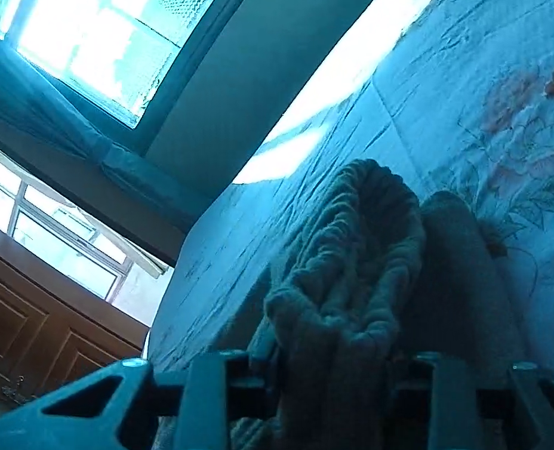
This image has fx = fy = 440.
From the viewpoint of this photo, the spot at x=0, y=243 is 97.7 inches away.
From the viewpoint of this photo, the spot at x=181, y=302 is 39.2 inches away.
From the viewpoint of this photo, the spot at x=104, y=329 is 100.4 inches away.
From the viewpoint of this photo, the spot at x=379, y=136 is 17.4 inches away.
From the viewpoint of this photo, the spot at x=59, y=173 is 79.1 inches away.
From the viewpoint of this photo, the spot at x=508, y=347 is 5.1 inches away.
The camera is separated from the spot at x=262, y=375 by 3.9 inches.
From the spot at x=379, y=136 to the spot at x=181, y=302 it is 27.3 inches.
